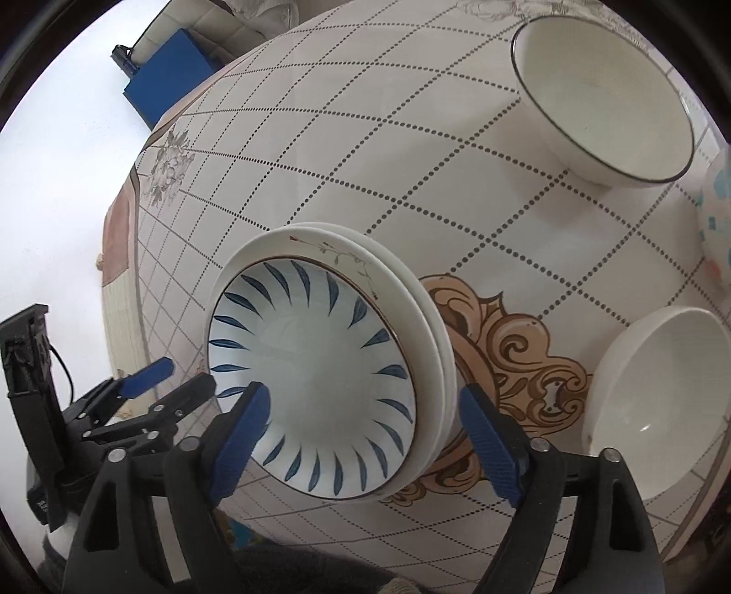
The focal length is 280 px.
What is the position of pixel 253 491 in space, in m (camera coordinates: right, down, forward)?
(-0.148, 0.244, 0.304)

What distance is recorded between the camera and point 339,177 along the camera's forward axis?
0.197 metres

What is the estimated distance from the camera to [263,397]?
111 mm

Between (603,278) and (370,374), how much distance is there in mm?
164

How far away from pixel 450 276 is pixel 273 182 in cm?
17.2

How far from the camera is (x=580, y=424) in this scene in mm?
140

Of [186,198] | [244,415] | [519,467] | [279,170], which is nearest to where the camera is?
[519,467]

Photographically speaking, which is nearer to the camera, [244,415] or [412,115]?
[244,415]

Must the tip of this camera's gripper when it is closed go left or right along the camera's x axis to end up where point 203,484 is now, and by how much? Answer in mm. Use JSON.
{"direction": "left", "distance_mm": 47}

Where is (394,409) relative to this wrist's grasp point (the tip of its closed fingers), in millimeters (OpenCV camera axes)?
(18, 25, 39)

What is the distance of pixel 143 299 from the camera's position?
38.6cm

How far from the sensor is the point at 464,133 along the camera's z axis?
0.153 m

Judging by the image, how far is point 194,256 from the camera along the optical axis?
290mm

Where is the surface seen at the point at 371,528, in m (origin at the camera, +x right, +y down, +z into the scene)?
(0.008, 0.223, 0.226)

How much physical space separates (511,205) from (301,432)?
0.745 ft

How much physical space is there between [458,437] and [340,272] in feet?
0.460

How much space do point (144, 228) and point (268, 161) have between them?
32.4 cm

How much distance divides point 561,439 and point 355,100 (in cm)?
29.9

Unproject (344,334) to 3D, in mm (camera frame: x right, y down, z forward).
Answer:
(-12, 15, 182)

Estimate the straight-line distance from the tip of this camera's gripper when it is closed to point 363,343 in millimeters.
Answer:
49

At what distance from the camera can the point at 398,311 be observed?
0.468 feet

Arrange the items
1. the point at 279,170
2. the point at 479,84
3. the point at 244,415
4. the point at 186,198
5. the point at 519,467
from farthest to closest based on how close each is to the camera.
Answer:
1. the point at 186,198
2. the point at 279,170
3. the point at 479,84
4. the point at 244,415
5. the point at 519,467

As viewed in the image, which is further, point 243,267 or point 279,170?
point 279,170

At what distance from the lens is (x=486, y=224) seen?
15.7 centimetres

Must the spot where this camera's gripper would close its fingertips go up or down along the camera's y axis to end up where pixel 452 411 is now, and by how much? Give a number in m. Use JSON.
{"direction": "down", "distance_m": 0.019}

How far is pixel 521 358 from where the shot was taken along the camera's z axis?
157 millimetres

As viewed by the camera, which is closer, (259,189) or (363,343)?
(363,343)
